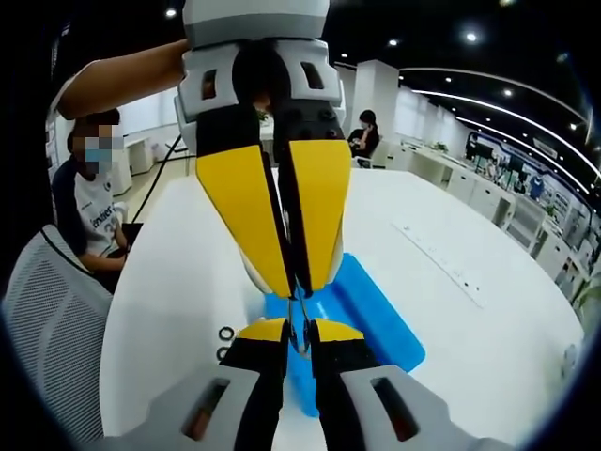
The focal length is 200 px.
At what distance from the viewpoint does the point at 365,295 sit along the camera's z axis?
8.60 inches

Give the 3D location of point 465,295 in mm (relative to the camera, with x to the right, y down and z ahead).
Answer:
(292, 118, 253)

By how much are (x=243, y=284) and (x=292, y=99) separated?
245 mm

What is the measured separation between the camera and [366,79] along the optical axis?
3.191m

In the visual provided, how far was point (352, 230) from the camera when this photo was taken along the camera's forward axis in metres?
0.403

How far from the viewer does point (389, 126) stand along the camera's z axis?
3784mm

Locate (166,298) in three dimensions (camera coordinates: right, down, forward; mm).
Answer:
(-186, 94, 214)

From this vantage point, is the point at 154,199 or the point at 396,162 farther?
the point at 396,162

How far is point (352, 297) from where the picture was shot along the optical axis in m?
0.241

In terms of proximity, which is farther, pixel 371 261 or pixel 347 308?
pixel 371 261

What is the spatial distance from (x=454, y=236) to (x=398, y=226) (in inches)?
7.41

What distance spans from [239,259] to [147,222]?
0.275 m

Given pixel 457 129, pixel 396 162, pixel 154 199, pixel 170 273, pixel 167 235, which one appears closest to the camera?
pixel 170 273

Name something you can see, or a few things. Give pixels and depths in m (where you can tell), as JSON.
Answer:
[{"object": "distant person", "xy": [365, 127], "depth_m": 2.060}, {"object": "seated person", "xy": [95, 221]}]

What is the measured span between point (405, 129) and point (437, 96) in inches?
65.01

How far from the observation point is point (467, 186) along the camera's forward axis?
1758 millimetres

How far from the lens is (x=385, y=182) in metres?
0.729

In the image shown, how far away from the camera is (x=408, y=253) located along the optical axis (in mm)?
351
